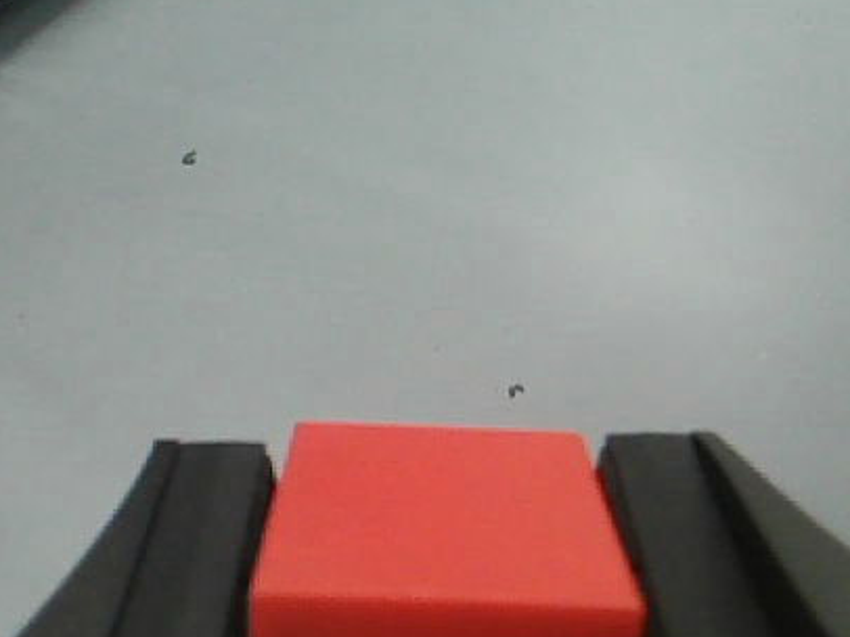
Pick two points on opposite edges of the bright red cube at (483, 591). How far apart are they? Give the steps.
Physical span ~ 3.5 cm
Endpoints: (252, 591), (641, 591)
Span in the image = 641 - 252 = 389 px
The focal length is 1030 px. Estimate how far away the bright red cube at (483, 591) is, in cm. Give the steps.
Distance from the camera = focal length * physical span / span in the image = 1030 * 3.5 / 389 = 9.3 cm
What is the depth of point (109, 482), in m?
1.282
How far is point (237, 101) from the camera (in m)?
1.888
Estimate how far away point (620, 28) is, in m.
1.995
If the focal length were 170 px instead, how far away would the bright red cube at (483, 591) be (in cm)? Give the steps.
Distance from the camera = focal length * physical span / span in the image = 170 * 3.5 / 389 = 1.5 cm
